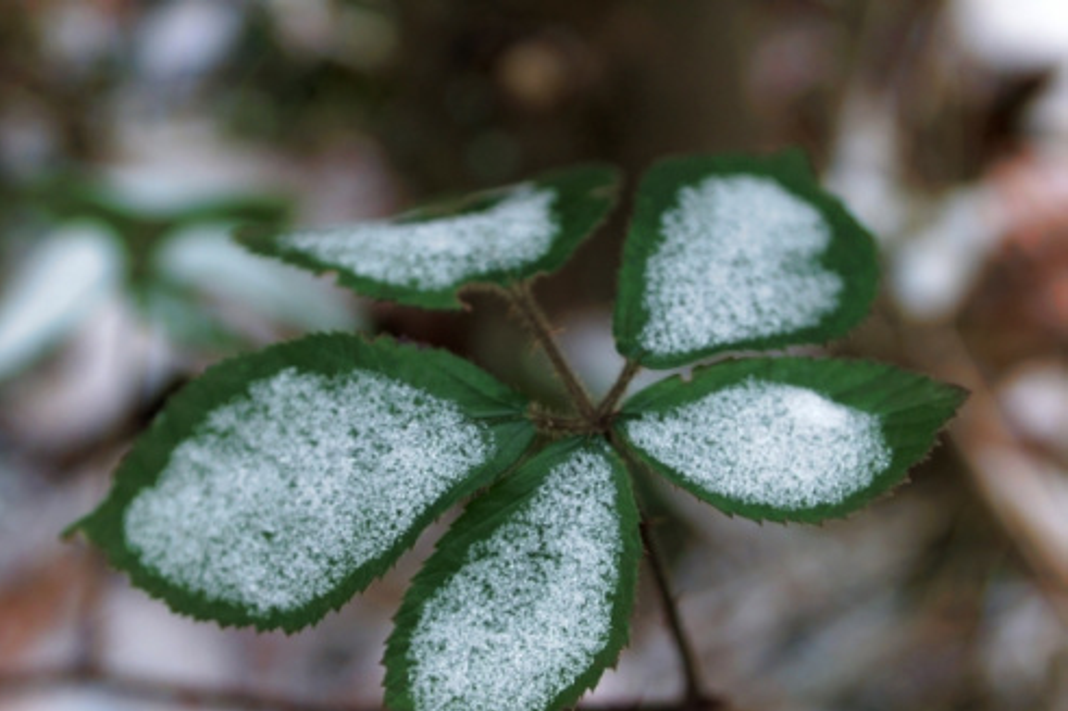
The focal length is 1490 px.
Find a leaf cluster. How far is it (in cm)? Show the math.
Location: (512, 466)
Opposite edges: (133, 577), (871, 296)
Apparent size = √((871 - 133)² + (577 - 296)²) = 790 px
Real size ≈ 8.7 cm
Distance = focal length · real size / apparent size = 1490 · 8.7 / 790 = 16.4 cm
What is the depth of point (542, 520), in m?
0.159
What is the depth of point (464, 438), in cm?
16.4
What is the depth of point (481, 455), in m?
0.163
